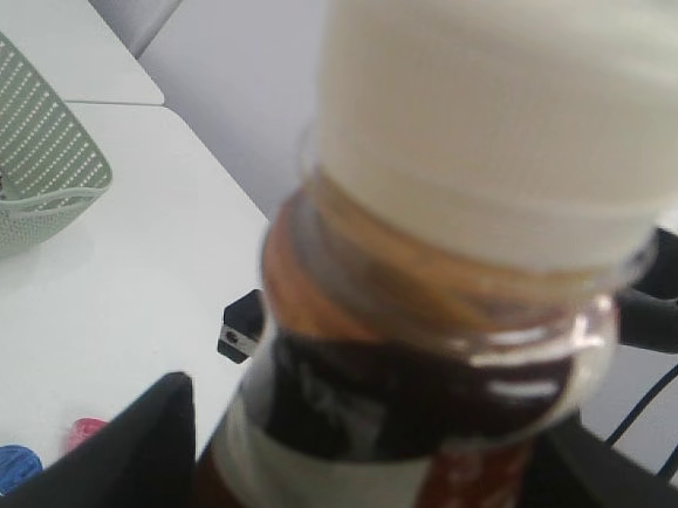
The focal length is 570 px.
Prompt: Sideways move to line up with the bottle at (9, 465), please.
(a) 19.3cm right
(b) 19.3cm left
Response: (b)

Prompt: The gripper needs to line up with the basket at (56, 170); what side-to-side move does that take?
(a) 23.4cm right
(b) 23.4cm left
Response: (b)

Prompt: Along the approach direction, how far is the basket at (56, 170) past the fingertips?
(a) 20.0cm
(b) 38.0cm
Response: (b)

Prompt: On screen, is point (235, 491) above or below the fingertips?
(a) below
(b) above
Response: (a)

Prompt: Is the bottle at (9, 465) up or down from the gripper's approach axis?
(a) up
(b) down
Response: (b)

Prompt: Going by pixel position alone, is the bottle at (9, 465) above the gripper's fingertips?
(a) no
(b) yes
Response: (a)

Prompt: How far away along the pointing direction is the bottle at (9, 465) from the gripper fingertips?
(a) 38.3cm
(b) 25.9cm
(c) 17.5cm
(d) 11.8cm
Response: (c)

